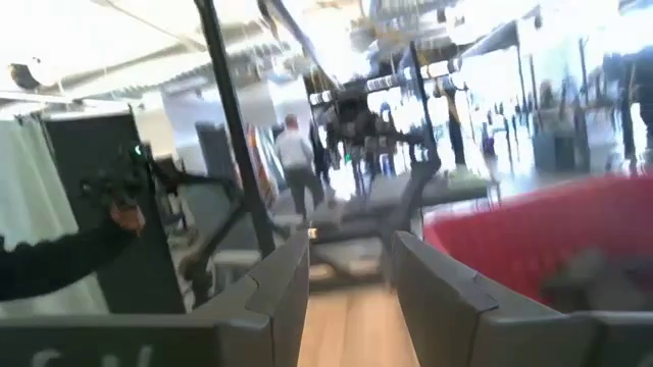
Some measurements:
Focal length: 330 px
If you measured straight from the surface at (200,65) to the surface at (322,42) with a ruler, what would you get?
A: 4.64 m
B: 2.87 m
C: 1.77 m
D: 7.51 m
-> C
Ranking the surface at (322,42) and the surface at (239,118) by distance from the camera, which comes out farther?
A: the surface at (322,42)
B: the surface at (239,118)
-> A
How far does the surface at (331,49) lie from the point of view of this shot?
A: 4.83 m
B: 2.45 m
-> A
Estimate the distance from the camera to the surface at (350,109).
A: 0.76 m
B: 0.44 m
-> A
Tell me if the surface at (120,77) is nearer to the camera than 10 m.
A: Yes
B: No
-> A
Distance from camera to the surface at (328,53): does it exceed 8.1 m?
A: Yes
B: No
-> B
